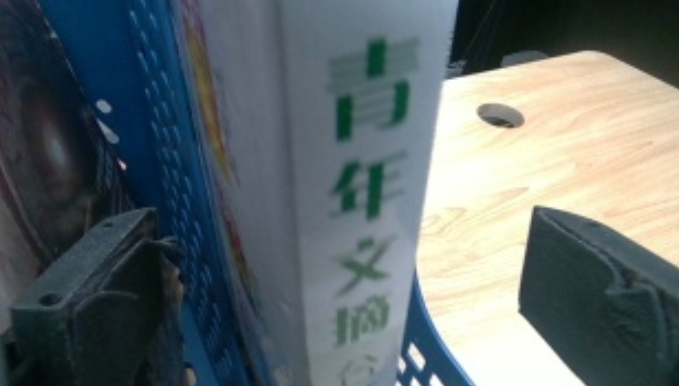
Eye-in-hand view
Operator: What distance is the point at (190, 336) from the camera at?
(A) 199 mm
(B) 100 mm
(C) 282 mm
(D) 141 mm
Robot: (C)
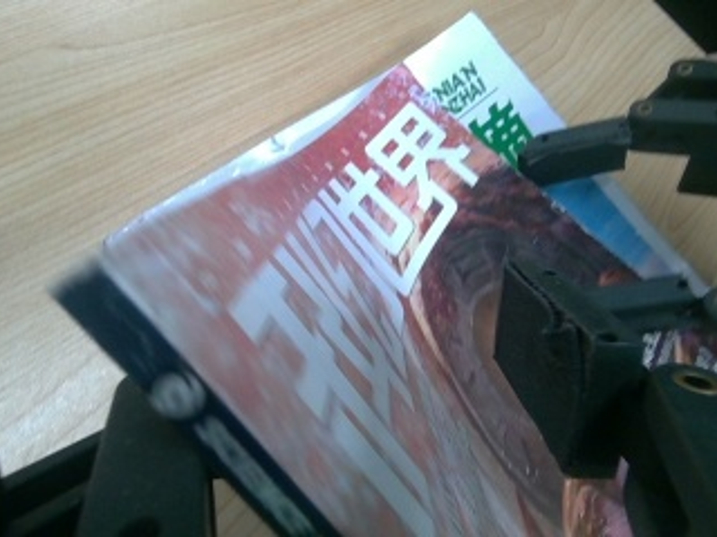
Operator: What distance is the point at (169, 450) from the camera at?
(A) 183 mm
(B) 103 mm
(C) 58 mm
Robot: (C)
